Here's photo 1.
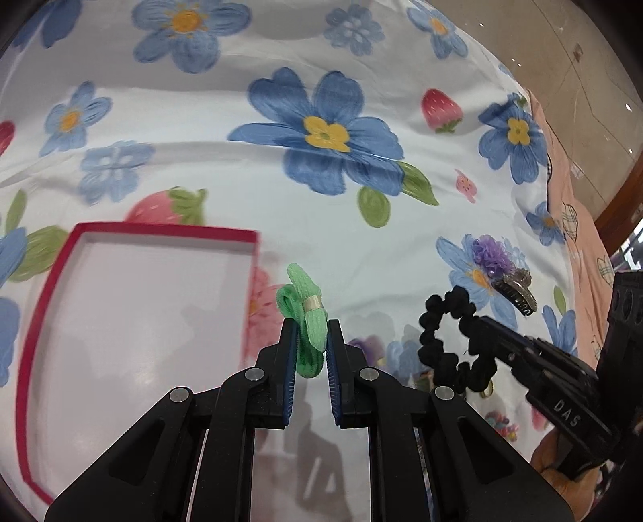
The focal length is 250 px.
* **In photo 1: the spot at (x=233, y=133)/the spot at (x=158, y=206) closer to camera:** The spot at (x=158, y=206)
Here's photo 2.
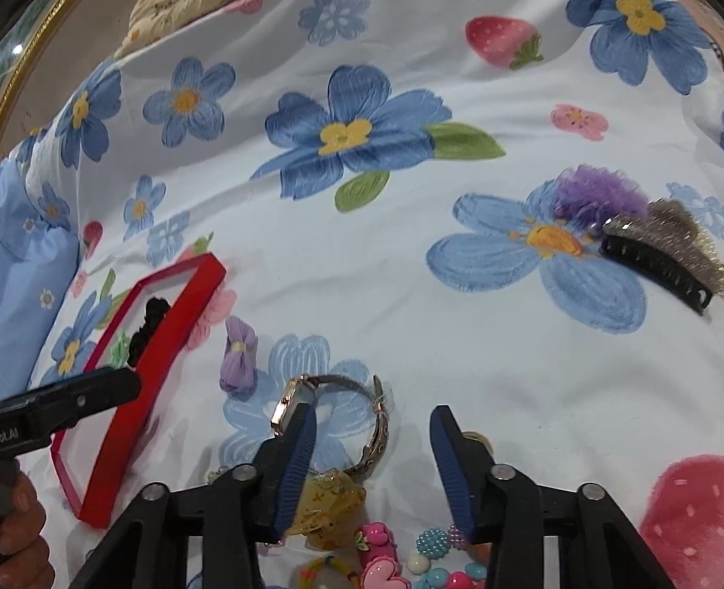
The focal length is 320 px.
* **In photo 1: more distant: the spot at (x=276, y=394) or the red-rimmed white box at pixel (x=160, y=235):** The red-rimmed white box at pixel (x=160, y=235)
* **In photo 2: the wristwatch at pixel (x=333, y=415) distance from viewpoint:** 16.5cm
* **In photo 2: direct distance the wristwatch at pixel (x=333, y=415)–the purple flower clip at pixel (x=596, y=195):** 23.1cm
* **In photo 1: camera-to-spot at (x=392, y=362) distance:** 19.5cm
